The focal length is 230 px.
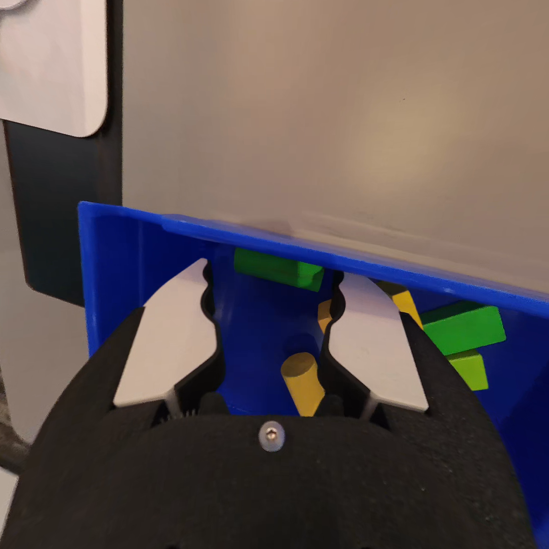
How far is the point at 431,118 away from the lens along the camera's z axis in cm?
14.1

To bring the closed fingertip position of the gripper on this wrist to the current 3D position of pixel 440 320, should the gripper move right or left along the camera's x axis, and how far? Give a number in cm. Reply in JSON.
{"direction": "right", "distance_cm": 11.4}

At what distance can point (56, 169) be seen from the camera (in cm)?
20.3

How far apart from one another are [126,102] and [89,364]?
19.9 centimetres

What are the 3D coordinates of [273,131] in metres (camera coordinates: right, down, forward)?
(0.000, -0.099, 0.161)

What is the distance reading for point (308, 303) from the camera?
0.19 m

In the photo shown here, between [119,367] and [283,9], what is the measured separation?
0.21 m

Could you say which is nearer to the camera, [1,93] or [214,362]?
[214,362]

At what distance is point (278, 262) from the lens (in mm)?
152

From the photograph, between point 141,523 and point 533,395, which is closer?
point 141,523

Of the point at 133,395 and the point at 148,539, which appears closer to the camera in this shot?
the point at 148,539

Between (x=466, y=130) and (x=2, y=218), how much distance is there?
402mm

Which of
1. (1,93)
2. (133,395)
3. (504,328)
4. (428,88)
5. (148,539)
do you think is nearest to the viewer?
(148,539)

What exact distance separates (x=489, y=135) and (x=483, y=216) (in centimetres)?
4.8

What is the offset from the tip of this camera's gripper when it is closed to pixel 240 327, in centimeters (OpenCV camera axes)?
(-3.0, 5.6, 6.7)

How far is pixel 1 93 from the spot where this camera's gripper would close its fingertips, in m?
0.27

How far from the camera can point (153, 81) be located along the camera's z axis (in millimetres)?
167

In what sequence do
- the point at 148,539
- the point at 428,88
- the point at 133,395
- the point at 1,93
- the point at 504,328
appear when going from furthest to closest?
the point at 1,93 > the point at 504,328 > the point at 428,88 > the point at 133,395 > the point at 148,539

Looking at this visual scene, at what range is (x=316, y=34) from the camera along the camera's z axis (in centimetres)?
14.0

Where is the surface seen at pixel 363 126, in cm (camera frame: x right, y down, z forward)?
(5.8, -9.6, 14.9)

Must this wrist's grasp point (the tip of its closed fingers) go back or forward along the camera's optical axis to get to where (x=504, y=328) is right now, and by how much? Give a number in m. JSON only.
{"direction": "forward", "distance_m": 0.020}

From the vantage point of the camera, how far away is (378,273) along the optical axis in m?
0.07

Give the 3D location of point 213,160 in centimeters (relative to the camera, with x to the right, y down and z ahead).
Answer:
(-4.6, -8.6, 17.4)

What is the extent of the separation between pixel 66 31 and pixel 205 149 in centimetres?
12.5

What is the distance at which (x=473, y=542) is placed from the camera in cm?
3.7

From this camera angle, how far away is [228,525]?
0.125 ft

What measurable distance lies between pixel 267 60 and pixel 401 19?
0.08 metres
